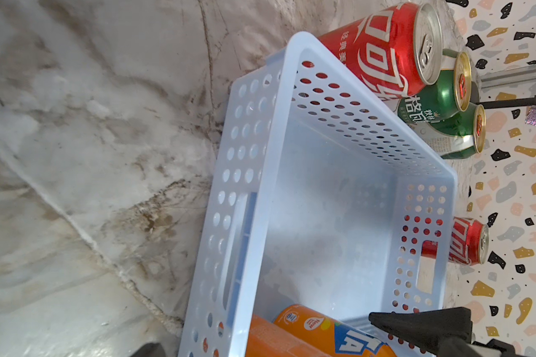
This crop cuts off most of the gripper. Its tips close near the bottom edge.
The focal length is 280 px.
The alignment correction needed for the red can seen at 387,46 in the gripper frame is 6.2 centimeters to the right and 8.5 centimeters up.
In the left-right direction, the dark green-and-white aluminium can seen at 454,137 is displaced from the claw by 17.7 centimeters to the right.
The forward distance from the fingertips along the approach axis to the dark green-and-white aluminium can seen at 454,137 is 25.8 centimeters.
